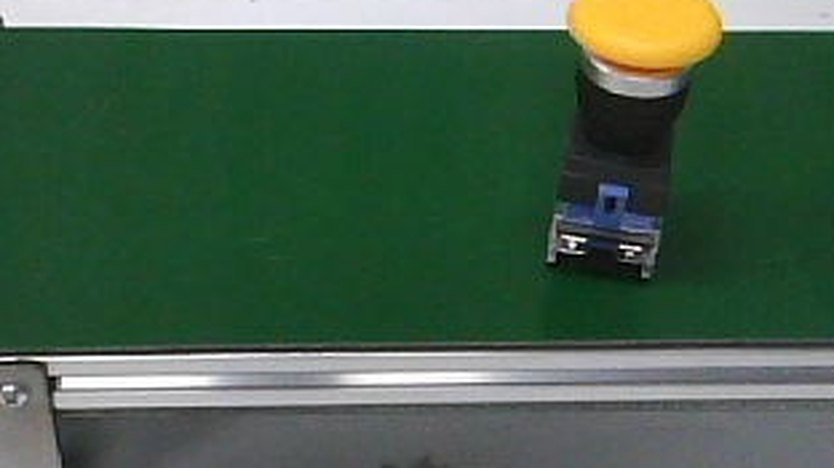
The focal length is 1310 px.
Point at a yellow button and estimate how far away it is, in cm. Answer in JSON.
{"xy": [637, 22], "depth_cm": 33.2}
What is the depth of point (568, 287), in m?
0.359
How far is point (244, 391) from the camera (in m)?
0.343
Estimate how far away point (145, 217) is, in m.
0.373
